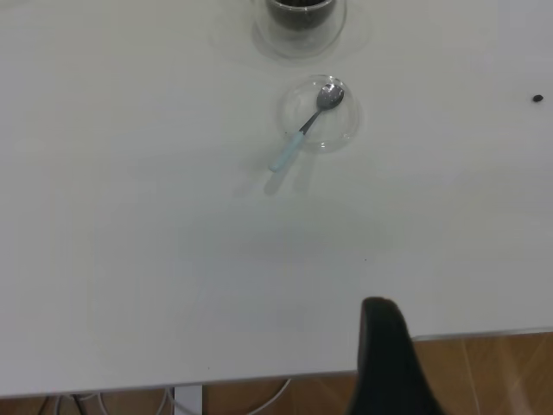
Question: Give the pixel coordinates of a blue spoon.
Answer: (x=304, y=130)

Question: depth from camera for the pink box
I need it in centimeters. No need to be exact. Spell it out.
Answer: Not in the image.

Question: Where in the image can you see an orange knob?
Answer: Not found.

